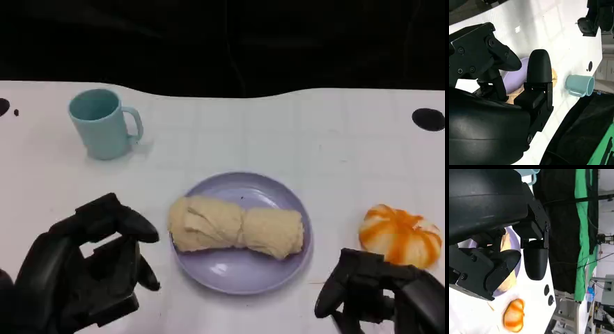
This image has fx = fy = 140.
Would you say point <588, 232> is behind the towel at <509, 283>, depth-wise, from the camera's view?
Yes
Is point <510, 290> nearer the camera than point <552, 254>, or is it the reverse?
Point <510, 290>
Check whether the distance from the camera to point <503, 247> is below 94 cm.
Yes
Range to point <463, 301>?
30.0 cm
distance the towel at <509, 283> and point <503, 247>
10.7 cm
